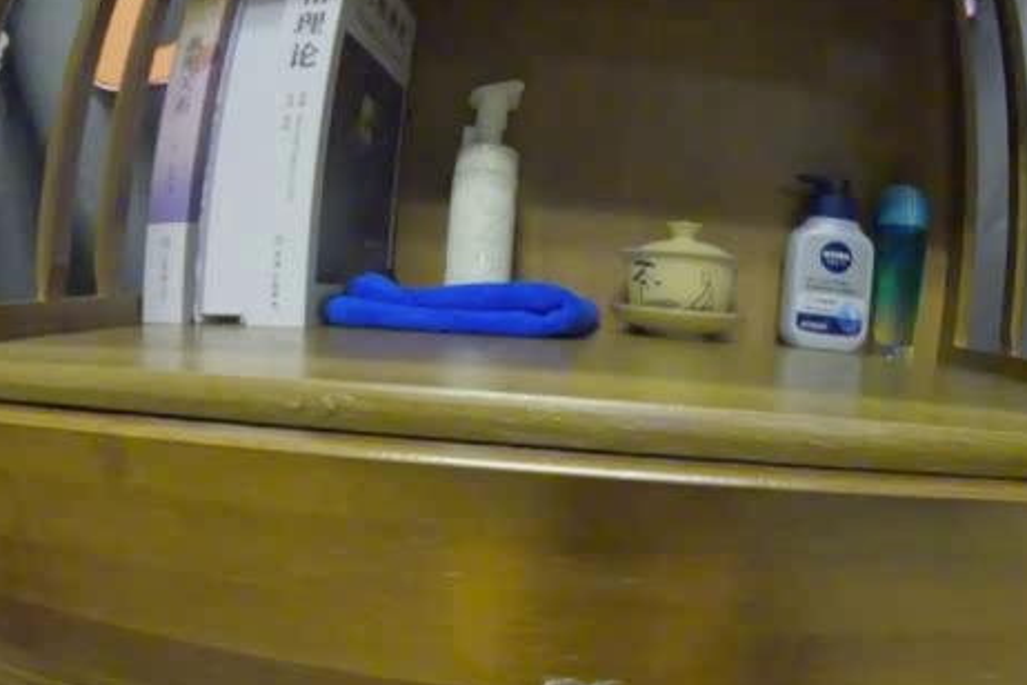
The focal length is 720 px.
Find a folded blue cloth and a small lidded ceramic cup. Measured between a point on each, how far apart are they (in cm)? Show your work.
Folded blue cloth: pixel (461, 305), depth ≈ 38.3 cm
Small lidded ceramic cup: pixel (679, 274), depth ≈ 47.9 cm
Difference across the image ≈ 14.1 cm
Depth difference = 47.9 − 38.3 = 9.6 cm
Distance = √(difference across the image² + depth difference²) = √(14.1² + 9.6²) = 17.1 cm
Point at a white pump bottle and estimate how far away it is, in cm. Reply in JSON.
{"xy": [483, 185], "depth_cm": 47.1}
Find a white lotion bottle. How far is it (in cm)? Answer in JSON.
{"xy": [828, 270], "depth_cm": 48.8}
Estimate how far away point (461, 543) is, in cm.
13.8
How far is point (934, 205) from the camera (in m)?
0.50
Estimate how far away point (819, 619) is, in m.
0.14
